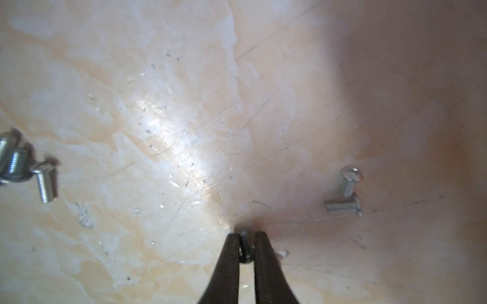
Query: In this picture, the short screw @ (342,204) is left of the gripper or right?
Result: Right.
Query: Quick one: depth of the short screw @ (342,204)? Report lengths in cm. No need to be exact.
Result: 9 cm.
